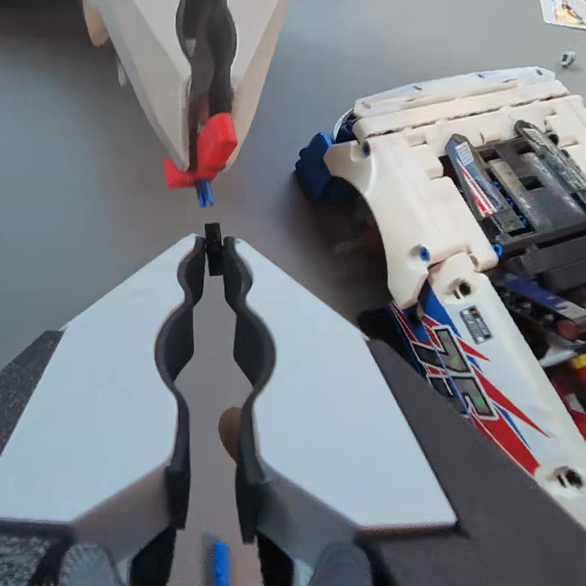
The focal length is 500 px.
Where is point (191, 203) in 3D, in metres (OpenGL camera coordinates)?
(-0.049, 0.041, -0.222)

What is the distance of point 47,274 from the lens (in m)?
0.192

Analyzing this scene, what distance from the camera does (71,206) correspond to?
0.206 meters

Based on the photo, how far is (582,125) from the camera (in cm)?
22.7

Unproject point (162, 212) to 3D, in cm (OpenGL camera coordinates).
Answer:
(-6.1, 3.6, -21.6)

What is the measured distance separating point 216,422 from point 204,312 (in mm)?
45

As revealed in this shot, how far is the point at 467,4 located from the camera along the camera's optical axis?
12.75 inches

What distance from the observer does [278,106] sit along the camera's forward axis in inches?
10.12

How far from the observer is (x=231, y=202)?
0.227 meters

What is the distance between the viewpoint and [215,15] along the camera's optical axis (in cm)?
15.6

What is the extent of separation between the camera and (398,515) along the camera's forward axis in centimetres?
6.8

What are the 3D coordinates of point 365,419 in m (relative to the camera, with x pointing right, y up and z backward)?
(0.010, -0.020, -0.081)

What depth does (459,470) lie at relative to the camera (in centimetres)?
7.5
